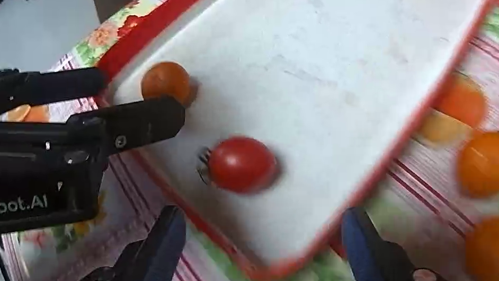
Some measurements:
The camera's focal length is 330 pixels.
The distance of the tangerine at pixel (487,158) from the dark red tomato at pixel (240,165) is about 4.8 in.
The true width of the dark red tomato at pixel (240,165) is 1.4 in.
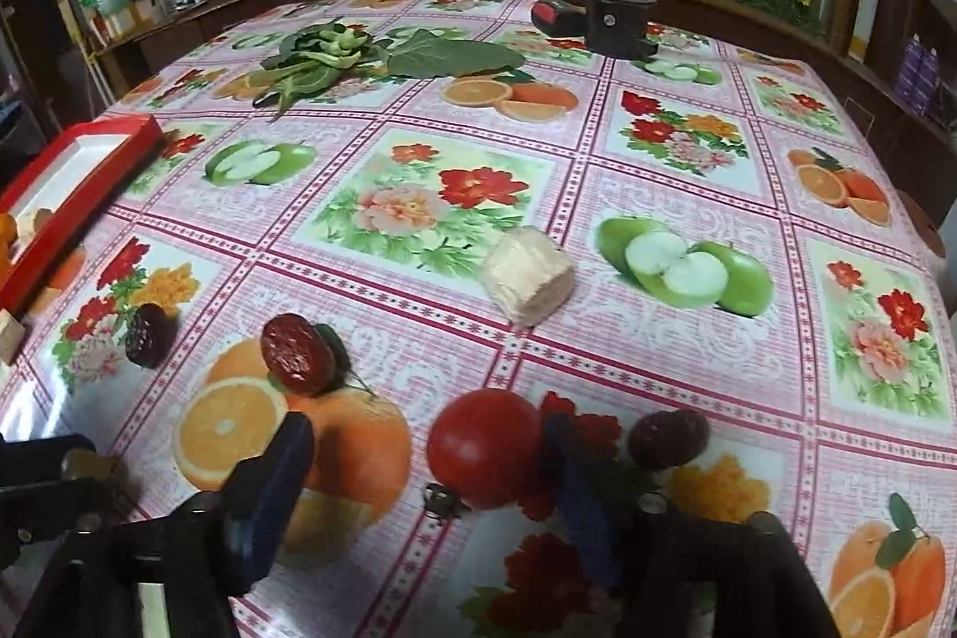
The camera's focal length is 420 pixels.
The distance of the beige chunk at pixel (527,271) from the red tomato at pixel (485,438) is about 2.2 in.
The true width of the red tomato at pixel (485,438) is 1.1 in.
